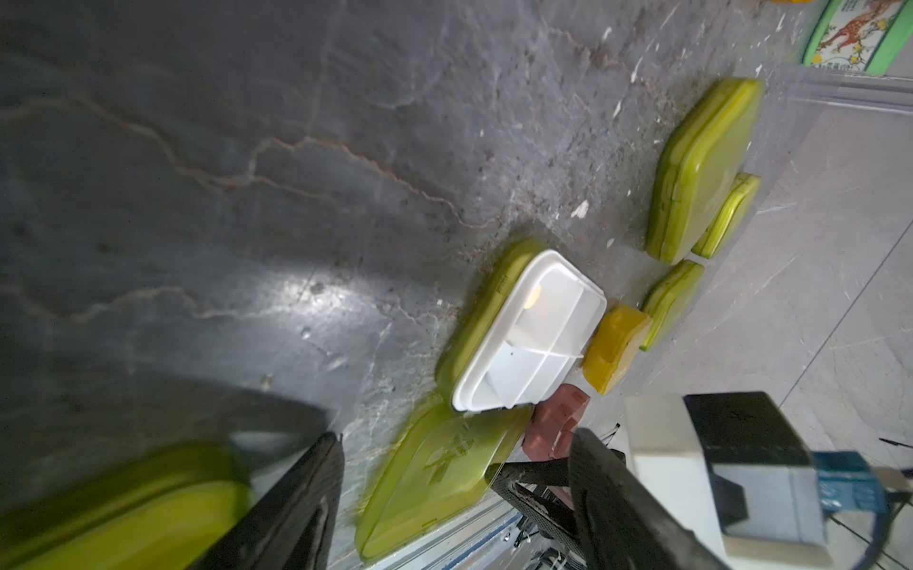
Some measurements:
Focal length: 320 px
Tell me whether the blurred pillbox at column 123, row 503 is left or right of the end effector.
To line up with the blurred pillbox at column 123, row 503, the gripper must shift left.

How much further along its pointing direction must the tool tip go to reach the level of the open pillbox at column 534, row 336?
Ignoring sideways offset, the open pillbox at column 534, row 336 is ahead of the fingertips along the gripper's pointing direction by 4 centimetres.

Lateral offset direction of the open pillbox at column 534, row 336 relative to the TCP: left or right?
With respect to the fingers, the open pillbox at column 534, row 336 is located on the right.

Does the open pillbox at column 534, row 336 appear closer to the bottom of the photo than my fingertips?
No.

